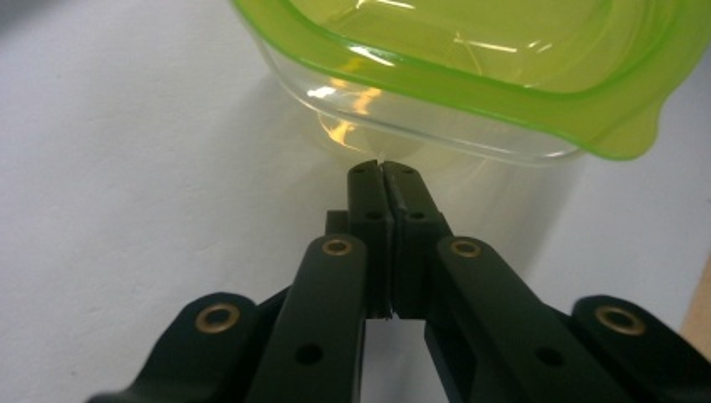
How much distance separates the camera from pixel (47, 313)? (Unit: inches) 4 inches
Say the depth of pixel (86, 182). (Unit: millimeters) 105 millimeters
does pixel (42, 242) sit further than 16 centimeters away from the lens no
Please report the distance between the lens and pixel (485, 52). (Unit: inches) 6 inches
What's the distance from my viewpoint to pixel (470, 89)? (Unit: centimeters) 11 centimeters
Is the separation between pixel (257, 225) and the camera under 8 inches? yes
